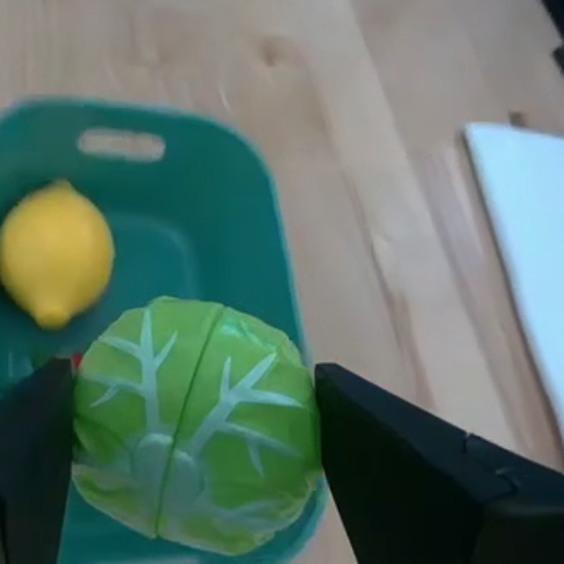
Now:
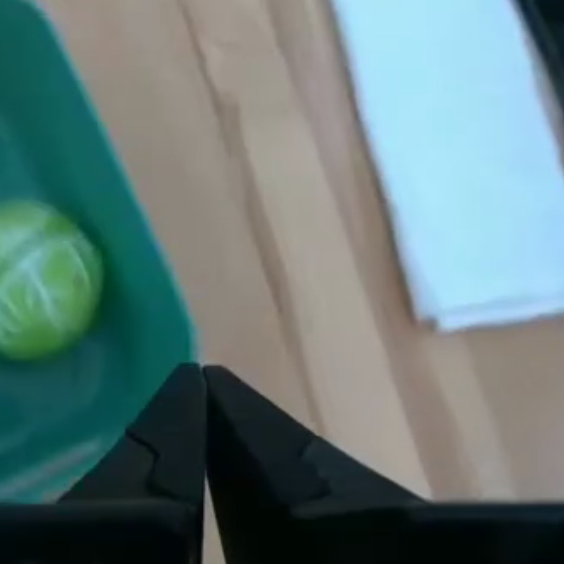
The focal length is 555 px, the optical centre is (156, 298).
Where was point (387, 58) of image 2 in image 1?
[541, 259]
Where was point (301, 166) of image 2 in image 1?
[466, 359]
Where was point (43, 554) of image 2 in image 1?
on the gripper
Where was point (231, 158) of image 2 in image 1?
[402, 347]
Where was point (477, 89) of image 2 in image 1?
out of view
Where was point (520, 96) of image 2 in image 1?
out of view
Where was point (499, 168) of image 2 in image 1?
out of view
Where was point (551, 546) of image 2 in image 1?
on the gripper
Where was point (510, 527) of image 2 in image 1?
on the gripper
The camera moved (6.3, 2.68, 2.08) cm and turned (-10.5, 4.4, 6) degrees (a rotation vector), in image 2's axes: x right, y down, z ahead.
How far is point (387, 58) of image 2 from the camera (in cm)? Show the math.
Same point in image 1: (541, 259)
Lens distortion: small
With the camera's turn undone = (541, 259) rotated by (10.5, -4.4, -6) degrees = (482, 121)
Disparity in x = 482 - 387 = 95 px
Pixels from centre = 482 - 156 = 326 px
Depth = (focal length * move right - pixels from centre * move ahead) / disparity = (555 * 6.3 - 326 * 2.08) / 95 = (3496.5 - 678.08) / 95 = 2818.42 / 95 = 29.7 cm
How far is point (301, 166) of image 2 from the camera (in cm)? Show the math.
Same point in image 1: (466, 359)
Lens distortion: small
With the camera's turn undone = (466, 359) rotated by (10.5, -4.4, -6) degrees = (412, 227)
Disparity in x = 412 - 301 = 111 px
Pixels from centre = 412 - 156 = 256 px
Depth = (focal length * move right - pixels from centre * move ahead) / disparity = (555 * 6.3 - 256 * 2.08) / 111 = (3496.5 - 532.48) / 111 = 2964.02 / 111 = 26.7 cm
